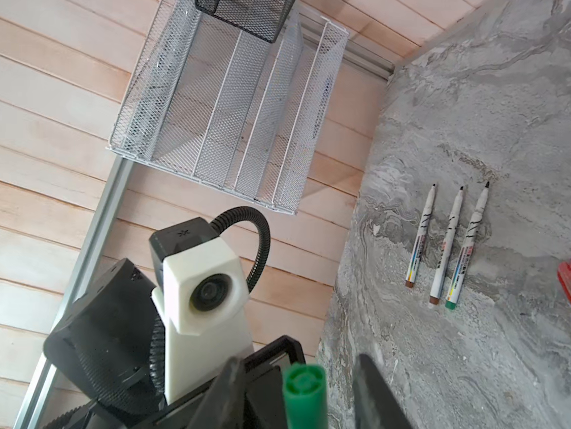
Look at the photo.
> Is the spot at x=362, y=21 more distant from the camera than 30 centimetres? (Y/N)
Y
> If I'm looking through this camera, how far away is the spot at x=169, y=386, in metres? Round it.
0.19
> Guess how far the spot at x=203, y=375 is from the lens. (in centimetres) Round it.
20
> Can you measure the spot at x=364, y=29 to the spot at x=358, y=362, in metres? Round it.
0.68
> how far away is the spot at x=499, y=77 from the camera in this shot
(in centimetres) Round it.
39
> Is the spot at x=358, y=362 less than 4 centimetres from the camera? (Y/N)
N
